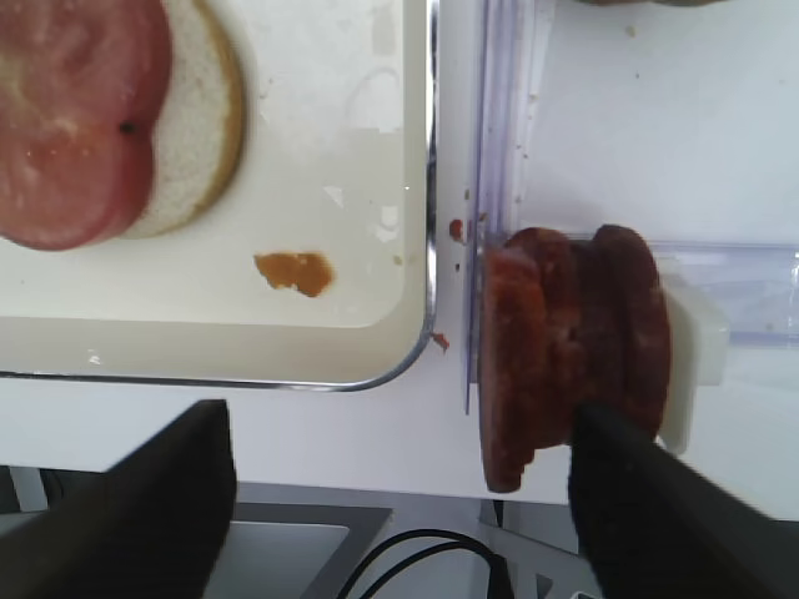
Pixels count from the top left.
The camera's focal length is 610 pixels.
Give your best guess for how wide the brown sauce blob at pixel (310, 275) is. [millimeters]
12
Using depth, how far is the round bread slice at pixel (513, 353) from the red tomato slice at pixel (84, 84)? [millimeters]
132
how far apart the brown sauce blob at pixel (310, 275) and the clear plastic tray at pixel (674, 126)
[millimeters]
120
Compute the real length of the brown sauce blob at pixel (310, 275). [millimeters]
24
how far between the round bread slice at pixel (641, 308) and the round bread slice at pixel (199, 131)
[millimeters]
129
